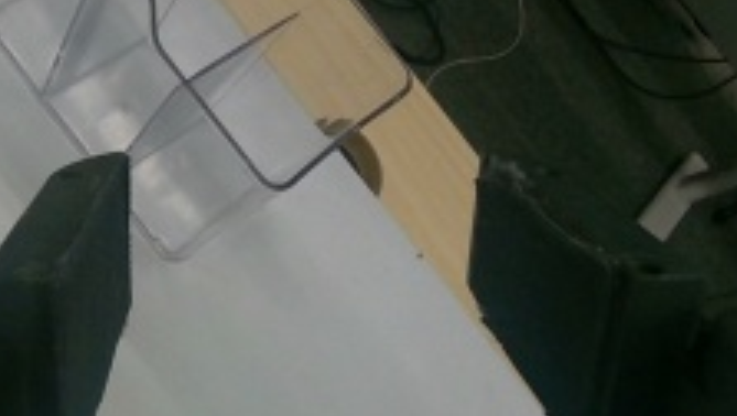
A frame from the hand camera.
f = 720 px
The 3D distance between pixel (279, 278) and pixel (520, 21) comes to 1345 millimeters.
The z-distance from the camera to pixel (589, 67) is 1613 millimeters.
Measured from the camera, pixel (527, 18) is 1548 millimeters away.
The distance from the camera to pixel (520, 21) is 1533 millimeters.
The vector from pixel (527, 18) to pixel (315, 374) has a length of 1378 millimeters.
